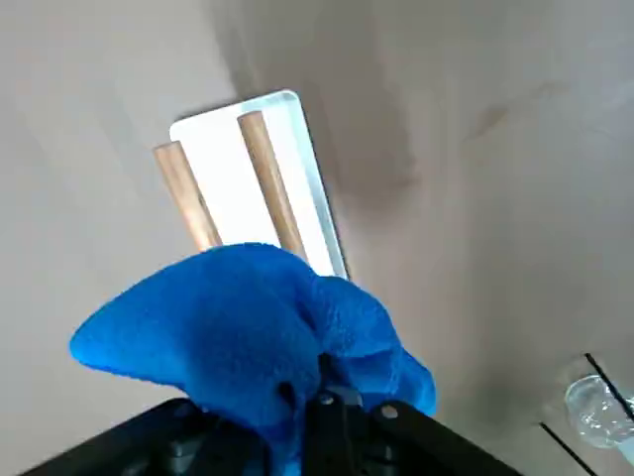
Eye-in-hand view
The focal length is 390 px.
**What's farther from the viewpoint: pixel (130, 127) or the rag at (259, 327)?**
Pixel (130, 127), by depth.

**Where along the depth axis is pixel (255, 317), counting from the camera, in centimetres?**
The depth is 11.7 centimetres.

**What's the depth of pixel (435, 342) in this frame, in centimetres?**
About 42.2 centimetres from the camera.

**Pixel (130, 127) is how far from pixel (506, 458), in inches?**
Roughly 23.7 inches.

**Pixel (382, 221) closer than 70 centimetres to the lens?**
yep

